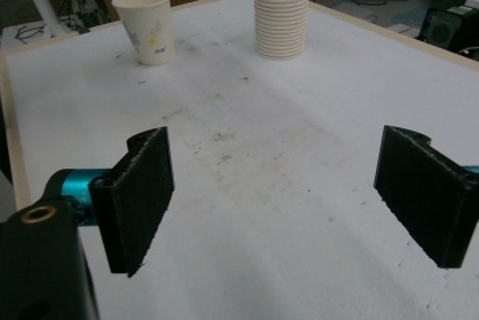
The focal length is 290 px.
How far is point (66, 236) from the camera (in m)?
0.060
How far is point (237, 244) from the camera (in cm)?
21.3
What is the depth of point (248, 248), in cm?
21.0
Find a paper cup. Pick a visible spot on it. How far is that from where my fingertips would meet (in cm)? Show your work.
Where the fingertips would meet: pixel (274, 177), depth ≈ 11.2 cm
Paper cup: pixel (143, 14), depth ≈ 36.0 cm
Forward = object depth - fingertip depth = 36.0 - 11.2 = 24.8 cm
Right of the fingertips ≈ -14.3 cm
Down from the fingertips ≈ -18.8 cm
Straight-line distance = √(forward² + right² + down²) = √(24.8² + (-14.3)² + (-18.8)²) = 34.2 cm
